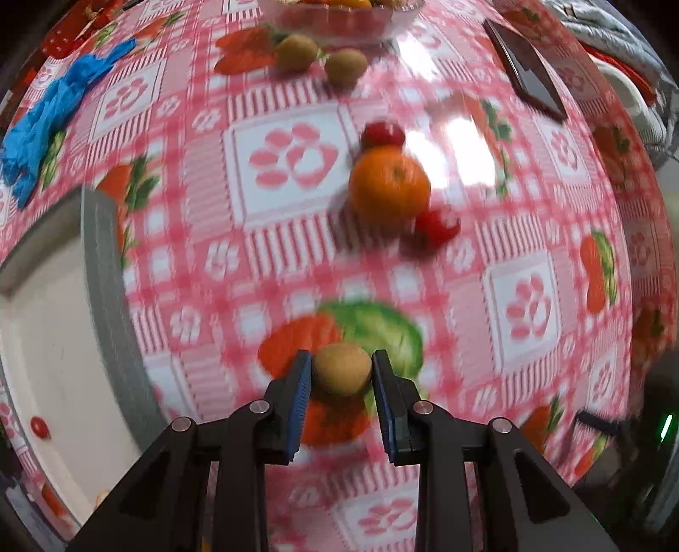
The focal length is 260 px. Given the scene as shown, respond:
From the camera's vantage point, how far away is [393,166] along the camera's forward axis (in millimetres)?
104

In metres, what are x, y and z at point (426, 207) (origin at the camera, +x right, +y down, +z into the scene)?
(0.040, -0.039, 0.115)

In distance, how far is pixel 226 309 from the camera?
0.12 metres

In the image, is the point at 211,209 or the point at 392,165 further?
the point at 211,209

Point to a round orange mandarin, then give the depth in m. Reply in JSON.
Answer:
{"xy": [388, 183], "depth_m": 0.104}

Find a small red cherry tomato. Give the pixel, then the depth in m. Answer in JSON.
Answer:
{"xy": [382, 135], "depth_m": 0.118}

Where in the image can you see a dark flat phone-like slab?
(528, 70)

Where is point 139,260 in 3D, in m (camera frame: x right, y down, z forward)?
(-0.118, -0.017, 0.119)

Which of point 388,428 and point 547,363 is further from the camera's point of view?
point 547,363

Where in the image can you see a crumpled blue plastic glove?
(51, 114)

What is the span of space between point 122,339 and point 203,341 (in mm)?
50

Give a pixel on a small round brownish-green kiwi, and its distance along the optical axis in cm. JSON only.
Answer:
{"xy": [341, 369], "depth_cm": 10.8}

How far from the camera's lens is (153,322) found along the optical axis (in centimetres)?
12.0

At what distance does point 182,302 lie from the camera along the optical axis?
12.2 cm

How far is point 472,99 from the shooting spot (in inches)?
5.76

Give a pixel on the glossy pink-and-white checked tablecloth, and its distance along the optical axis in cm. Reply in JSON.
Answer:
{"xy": [288, 263], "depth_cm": 13.0}

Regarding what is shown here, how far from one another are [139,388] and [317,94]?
204 millimetres

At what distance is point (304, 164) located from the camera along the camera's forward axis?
0.13 metres

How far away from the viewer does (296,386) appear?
91mm

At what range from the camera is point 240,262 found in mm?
127

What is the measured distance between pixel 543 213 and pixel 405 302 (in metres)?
0.14

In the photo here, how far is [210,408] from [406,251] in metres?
0.14

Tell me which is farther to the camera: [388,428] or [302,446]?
[302,446]
